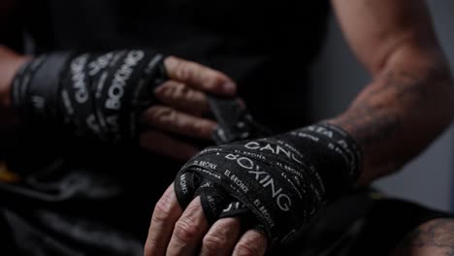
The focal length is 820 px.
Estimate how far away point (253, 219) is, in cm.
68.3
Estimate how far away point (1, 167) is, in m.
1.02
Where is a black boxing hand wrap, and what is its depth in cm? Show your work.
Location: (274, 177)
Endpoints: (177, 193), (361, 162)
Size in pixels = sqrt((361 - 177)^2 + (193 - 162)^2) = 187 px
Actual size ≈ 16.0 cm
Distance from the camera = focal length * actual size / size in pixels = 820 * 16.0 / 187 = 70.2 cm
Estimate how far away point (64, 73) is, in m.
0.89
